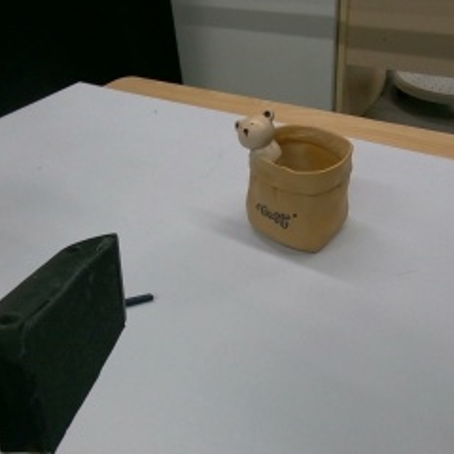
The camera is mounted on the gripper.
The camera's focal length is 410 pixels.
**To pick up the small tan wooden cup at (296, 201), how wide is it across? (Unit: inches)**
2.9 inches

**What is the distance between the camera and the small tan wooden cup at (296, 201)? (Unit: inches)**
11.8 inches

